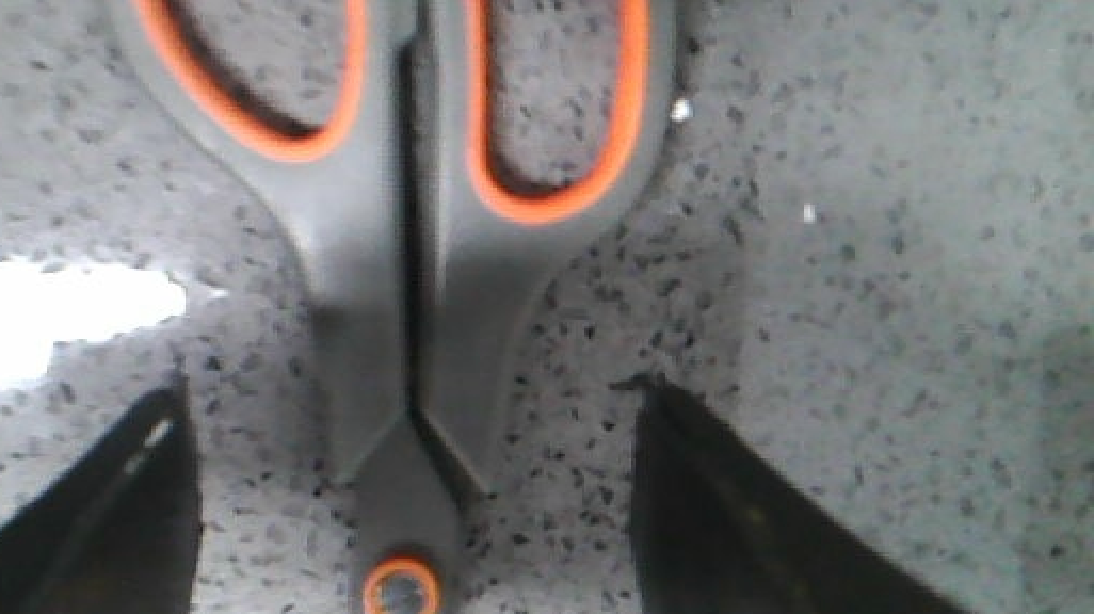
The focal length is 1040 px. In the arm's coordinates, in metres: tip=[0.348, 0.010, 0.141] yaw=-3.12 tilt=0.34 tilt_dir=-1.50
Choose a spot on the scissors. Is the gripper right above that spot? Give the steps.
Scissors: at (412, 180)
Going straight down, the gripper lands at: (427, 409)
Error right in the picture ≈ -0.001 m
Error up in the picture ≈ 0.031 m
Picture right, in the arm's axes = (cos(yaw), sin(yaw)) = (cos(-3.12), sin(-3.12)) = (-1.000, -0.022)
Picture up, in the arm's axes = (-sin(yaw), cos(yaw)) = (0.022, -1.000)
Move = error right × picture right + error up × picture up = -0.001 × (-1.000, -0.022) + 0.031 × (0.022, -1.000) = (0.002, -0.031) m
Target = tip + move = (0.348, 0.010) + (0.002, -0.031) = (0.350, -0.021) m
Distance to move = √(0.002² + (-0.031)²) = 0.031 m
Lined up (within 0.02 m)? 0.031 ≥ 0.02, so no
